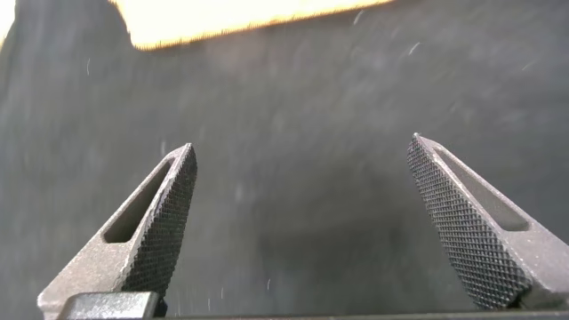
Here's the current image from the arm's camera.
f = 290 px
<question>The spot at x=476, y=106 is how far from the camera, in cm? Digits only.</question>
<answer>29.4</answer>
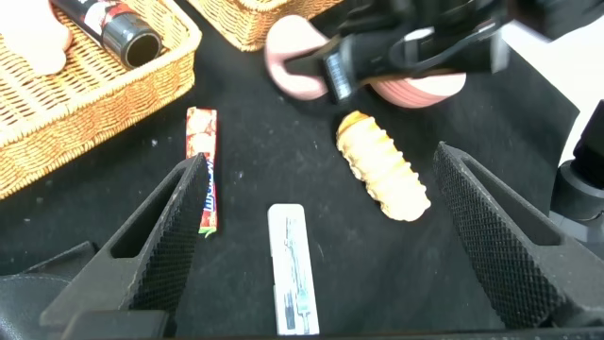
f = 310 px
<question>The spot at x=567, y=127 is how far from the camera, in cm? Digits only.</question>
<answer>58.0</answer>
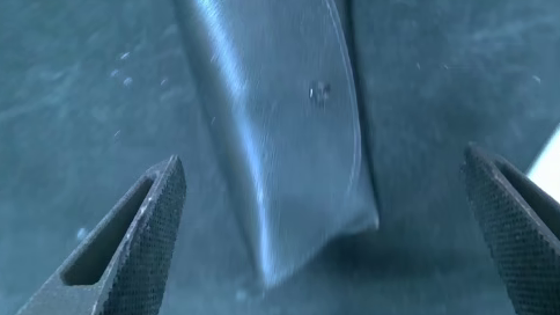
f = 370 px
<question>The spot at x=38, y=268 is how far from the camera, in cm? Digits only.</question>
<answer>21.2</answer>
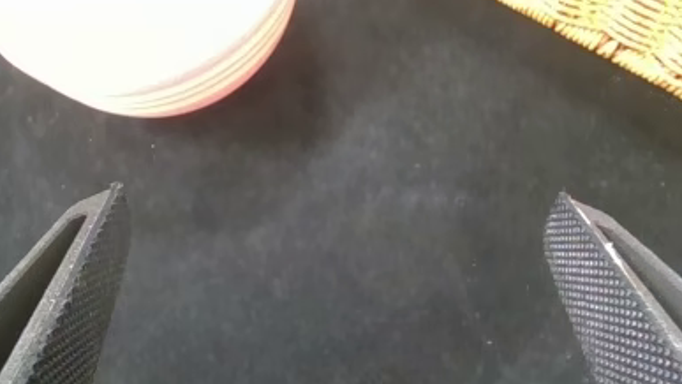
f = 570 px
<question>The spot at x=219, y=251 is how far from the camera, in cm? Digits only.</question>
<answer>26.6</answer>
